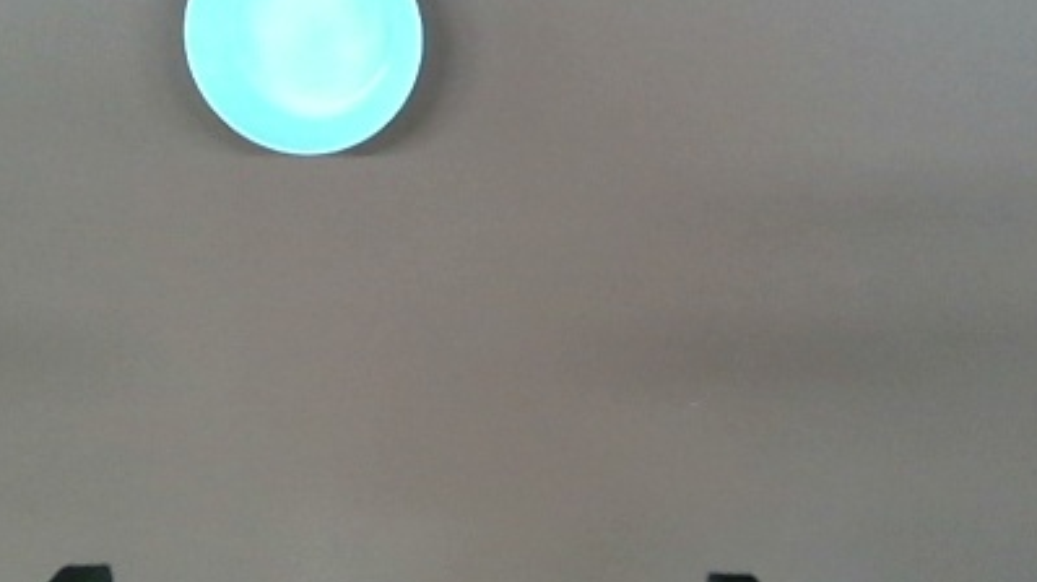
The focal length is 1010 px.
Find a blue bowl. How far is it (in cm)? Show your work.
Pixel: (302, 16)
Edges: (185, 35), (422, 35)
Span in the image = 422 - 185 = 237 px
Actual span ~ 12.1 cm
Distance = focal length * actual span / span in the image = 1010 * 12.1 / 237 = 51.6 cm
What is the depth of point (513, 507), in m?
0.63
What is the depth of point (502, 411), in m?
0.61
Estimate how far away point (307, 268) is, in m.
0.58
